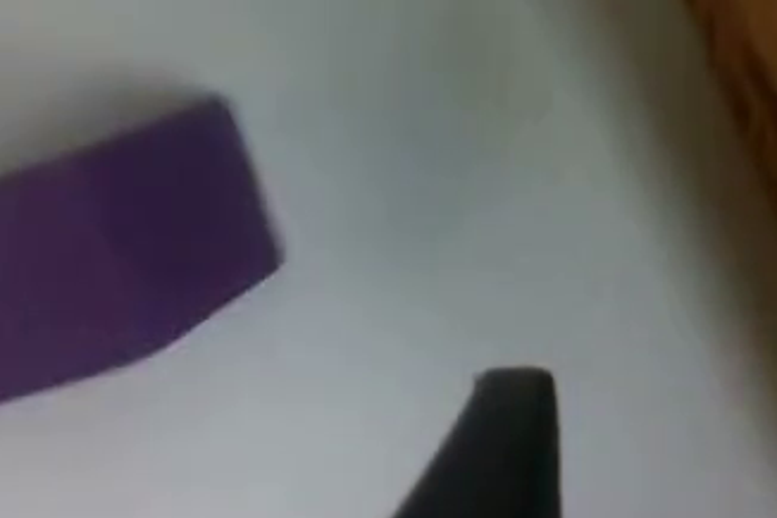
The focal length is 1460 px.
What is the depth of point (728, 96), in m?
0.277
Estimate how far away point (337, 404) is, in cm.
23.6
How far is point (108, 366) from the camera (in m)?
0.200
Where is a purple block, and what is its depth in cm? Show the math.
Location: (53, 273)
Edges: (28, 171), (101, 370)
Apparent size = sqrt((101 - 28)^2 + (370 - 171)^2) = 212 px
True size ≈ 2.9 cm
Depth = focal length * true size / apparent size = 1460 * 2.9 / 212 = 20.0 cm
